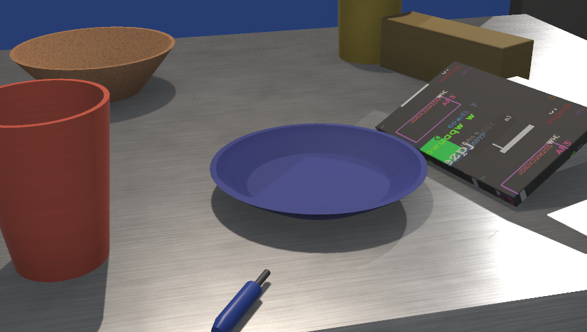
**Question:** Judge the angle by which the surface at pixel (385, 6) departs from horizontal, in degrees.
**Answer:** 90

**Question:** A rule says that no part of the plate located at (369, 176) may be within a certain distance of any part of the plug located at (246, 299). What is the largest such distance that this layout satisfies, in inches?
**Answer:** 1.8

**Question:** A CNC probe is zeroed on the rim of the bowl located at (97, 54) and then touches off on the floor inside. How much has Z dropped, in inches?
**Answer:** 1.6

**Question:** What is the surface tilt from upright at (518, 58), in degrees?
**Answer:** 0

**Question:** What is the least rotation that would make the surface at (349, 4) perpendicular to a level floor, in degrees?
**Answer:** 0

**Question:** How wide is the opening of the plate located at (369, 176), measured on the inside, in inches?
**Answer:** 5.5

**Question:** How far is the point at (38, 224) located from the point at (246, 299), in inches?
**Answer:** 4.6

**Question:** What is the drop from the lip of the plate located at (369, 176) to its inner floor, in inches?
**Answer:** 0.6

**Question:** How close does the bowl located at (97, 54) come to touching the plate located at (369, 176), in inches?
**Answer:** 6.0

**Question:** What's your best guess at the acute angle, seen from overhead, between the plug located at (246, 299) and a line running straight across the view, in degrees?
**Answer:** 67

